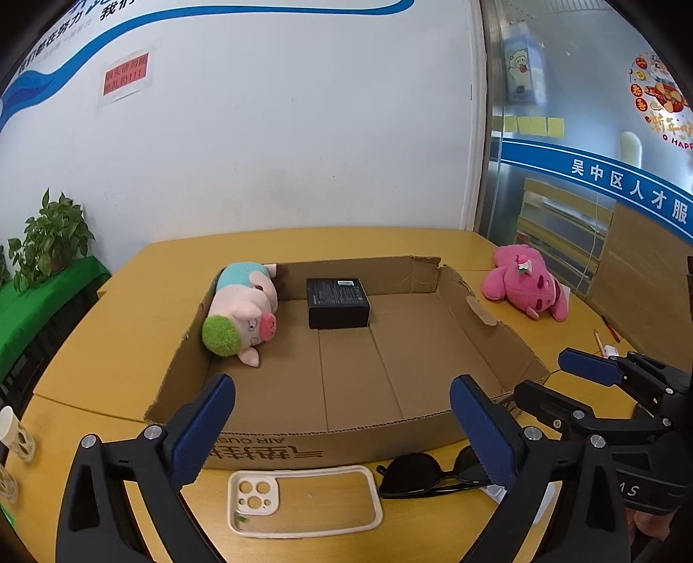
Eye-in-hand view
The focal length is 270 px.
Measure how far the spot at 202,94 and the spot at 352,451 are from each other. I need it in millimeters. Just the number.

1060

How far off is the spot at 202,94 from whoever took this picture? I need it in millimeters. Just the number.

617

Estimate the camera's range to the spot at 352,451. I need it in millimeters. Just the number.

224

